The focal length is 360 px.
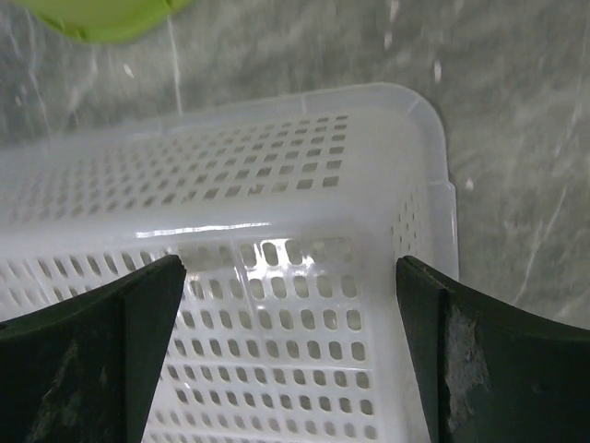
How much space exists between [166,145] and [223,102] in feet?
0.150

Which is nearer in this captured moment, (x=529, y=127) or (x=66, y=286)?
(x=66, y=286)

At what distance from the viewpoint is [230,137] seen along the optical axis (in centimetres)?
22.0

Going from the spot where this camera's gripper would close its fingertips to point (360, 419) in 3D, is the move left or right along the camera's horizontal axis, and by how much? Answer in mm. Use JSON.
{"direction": "right", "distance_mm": 29}

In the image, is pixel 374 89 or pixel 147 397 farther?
pixel 374 89

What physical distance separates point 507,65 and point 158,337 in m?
0.208

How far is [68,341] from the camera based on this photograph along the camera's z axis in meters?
0.072

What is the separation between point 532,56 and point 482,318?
0.167 m

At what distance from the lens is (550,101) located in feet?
0.625

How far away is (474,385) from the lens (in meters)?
0.085

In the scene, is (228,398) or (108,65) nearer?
(228,398)

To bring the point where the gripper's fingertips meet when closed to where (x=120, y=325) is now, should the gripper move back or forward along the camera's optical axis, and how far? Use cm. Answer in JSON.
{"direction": "back", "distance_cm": 5.6}

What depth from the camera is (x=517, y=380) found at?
69 millimetres

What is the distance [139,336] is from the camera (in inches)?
4.12

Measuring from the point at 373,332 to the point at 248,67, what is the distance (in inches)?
6.44

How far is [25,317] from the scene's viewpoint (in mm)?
81

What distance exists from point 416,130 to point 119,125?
19.4 cm

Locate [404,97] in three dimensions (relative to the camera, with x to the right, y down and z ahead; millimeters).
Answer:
(58, -69, 204)

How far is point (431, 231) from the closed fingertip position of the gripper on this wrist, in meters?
0.116

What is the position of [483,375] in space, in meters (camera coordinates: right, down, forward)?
(0.041, 0.035, 0.081)

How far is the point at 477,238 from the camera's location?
0.226 m

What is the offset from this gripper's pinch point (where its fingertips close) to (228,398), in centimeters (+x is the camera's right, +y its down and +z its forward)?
(-3.3, 7.0, 2.6)

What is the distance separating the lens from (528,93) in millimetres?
191

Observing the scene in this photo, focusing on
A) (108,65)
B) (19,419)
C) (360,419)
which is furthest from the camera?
(108,65)

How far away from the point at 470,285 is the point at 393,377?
0.116 m

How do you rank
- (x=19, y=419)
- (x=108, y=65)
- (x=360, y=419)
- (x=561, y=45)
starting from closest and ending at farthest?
(x=19, y=419) → (x=360, y=419) → (x=561, y=45) → (x=108, y=65)

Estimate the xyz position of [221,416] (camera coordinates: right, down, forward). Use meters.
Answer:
(-0.040, 0.099, 0.181)
